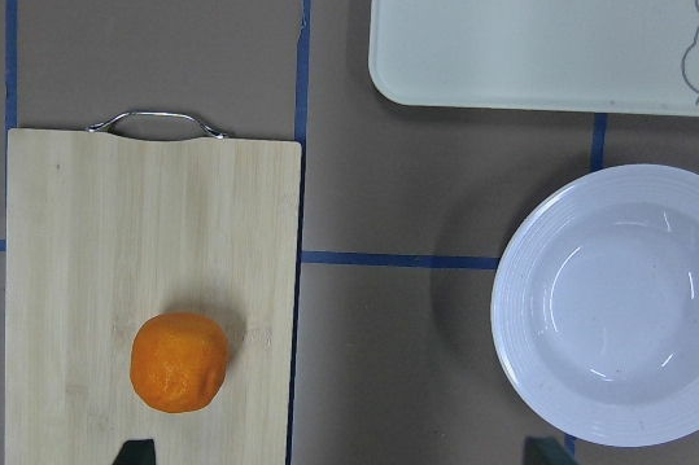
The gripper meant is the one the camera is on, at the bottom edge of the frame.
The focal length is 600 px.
**How far are you from the orange at (180, 362)? Measure from the fingertips. (in cm) Answer in JSON.**
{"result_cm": 28.5}

